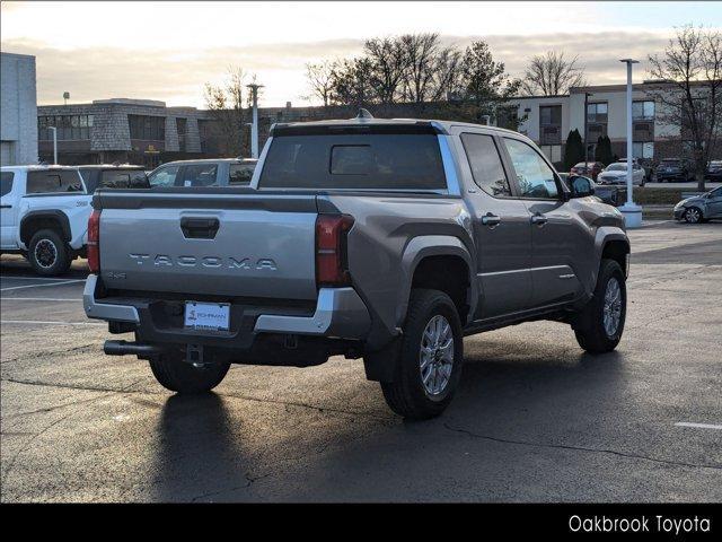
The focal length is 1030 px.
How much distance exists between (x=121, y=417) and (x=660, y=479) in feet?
12.7

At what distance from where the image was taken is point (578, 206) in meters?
9.26

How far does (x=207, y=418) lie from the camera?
7.34 m

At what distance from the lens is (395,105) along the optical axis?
60.7m

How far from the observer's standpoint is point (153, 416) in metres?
7.48

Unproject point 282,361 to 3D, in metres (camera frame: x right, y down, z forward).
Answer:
(-0.48, 0.56, 6.35)

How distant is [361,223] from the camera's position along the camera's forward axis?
622 cm

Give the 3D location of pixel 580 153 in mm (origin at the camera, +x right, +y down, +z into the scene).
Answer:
(16120, -8661, 75500)

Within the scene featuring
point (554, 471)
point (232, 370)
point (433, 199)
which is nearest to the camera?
point (554, 471)

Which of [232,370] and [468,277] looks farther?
[232,370]

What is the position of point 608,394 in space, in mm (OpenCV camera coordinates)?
(1869, 932, 7758)

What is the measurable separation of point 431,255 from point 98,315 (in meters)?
2.27

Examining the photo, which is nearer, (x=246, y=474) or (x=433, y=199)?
(x=246, y=474)

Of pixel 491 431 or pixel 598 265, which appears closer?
pixel 491 431

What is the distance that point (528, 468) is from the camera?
19.3 feet

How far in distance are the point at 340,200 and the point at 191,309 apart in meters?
1.24

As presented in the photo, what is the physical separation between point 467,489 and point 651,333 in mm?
5724

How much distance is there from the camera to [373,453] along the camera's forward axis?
20.7 feet

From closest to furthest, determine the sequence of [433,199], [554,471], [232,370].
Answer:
[554,471], [433,199], [232,370]

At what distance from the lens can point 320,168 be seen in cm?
818

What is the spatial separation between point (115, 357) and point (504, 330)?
413cm

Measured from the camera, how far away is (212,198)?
643cm

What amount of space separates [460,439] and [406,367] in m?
0.58
